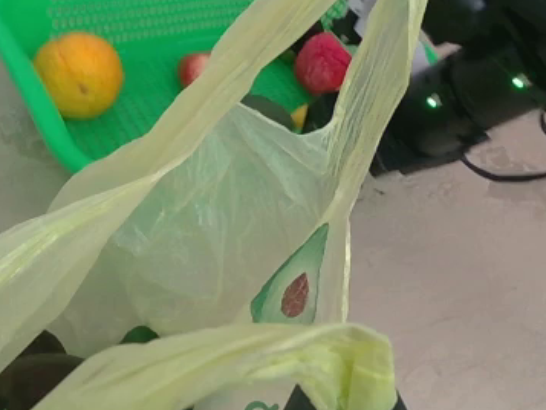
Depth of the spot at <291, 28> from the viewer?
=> Approx. 17.5 cm.
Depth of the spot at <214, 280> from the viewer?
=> Approx. 30.5 cm.
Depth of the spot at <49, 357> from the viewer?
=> Approx. 33.0 cm.
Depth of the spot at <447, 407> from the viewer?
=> Approx. 45.6 cm.
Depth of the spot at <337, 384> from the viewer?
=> Approx. 8.0 cm.
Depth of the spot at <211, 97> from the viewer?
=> Approx. 19.7 cm.
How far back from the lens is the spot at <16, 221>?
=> Approx. 46.9 cm.
